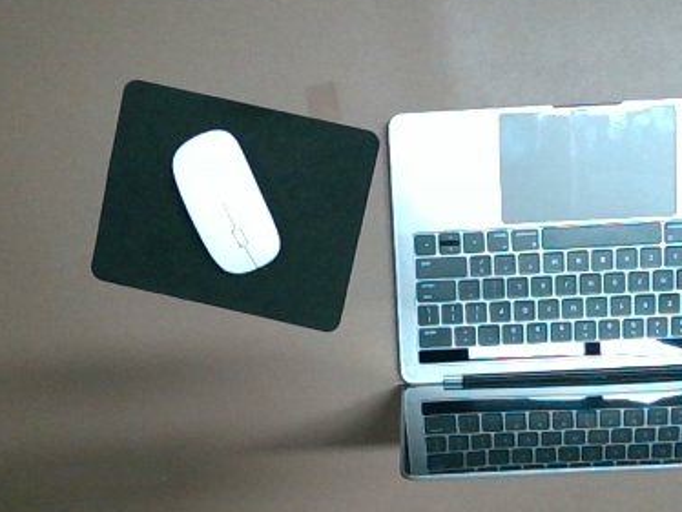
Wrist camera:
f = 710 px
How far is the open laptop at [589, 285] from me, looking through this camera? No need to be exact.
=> 54 cm
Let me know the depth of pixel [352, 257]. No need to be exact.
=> 56 cm
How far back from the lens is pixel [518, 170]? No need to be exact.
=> 54 cm
